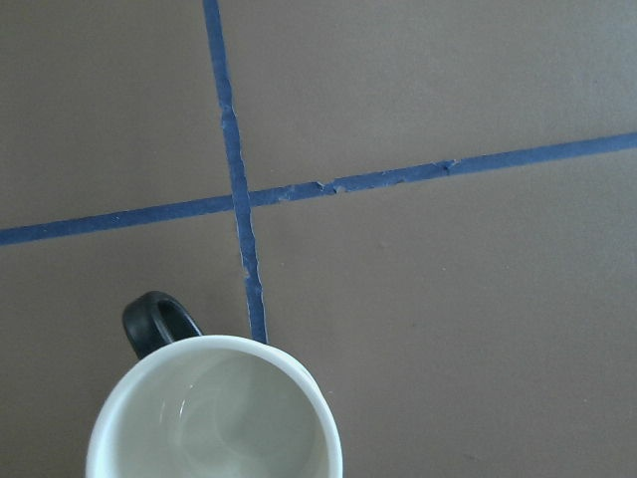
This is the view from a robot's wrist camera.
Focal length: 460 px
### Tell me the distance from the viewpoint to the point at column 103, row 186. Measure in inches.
11.1

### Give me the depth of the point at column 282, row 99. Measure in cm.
29.4

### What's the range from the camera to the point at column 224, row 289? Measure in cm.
27.0

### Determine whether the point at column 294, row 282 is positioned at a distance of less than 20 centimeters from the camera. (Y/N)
N

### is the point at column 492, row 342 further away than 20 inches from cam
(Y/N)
N

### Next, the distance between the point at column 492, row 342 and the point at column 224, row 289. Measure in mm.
158

